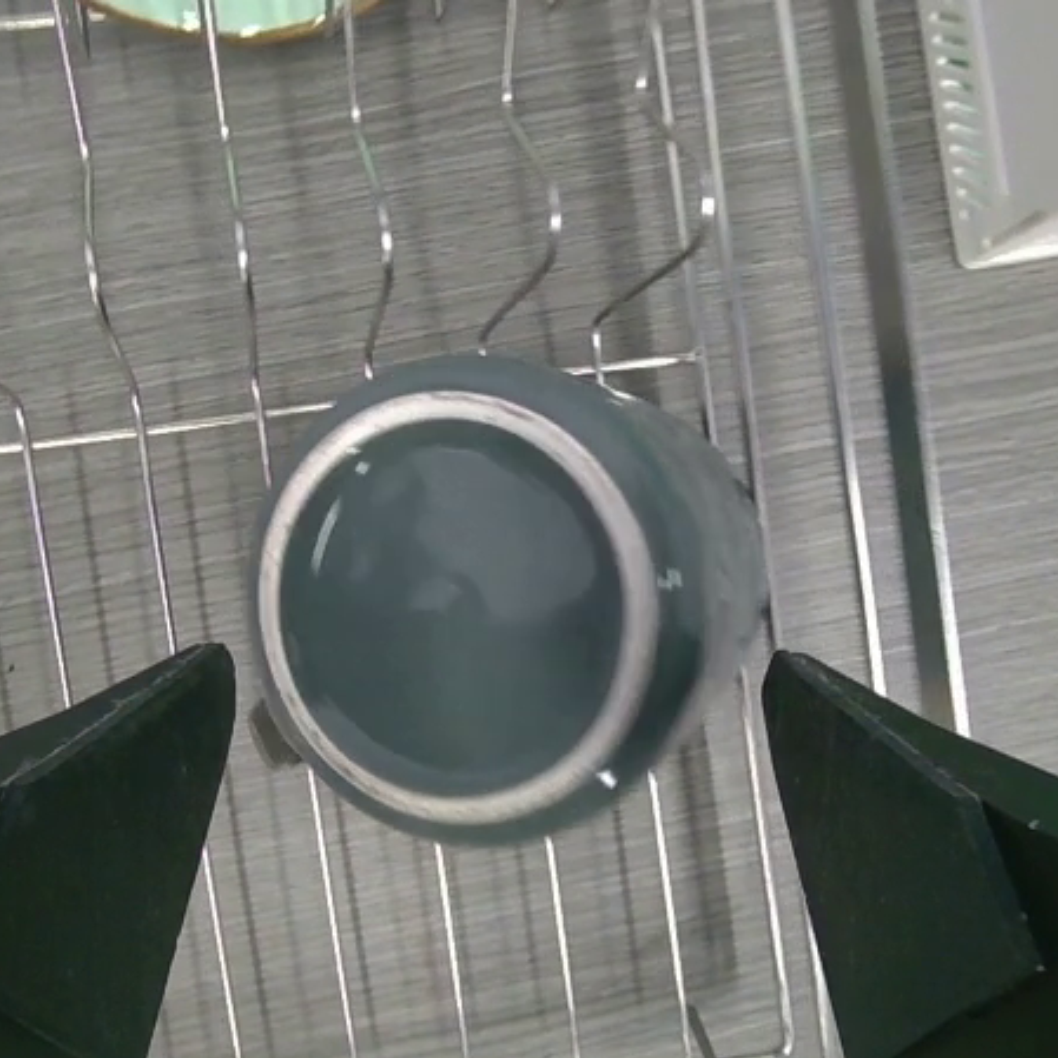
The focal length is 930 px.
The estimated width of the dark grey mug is 8 cm.
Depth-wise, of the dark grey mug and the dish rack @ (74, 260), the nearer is the dark grey mug.
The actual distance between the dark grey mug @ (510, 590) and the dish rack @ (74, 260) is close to 19 cm.
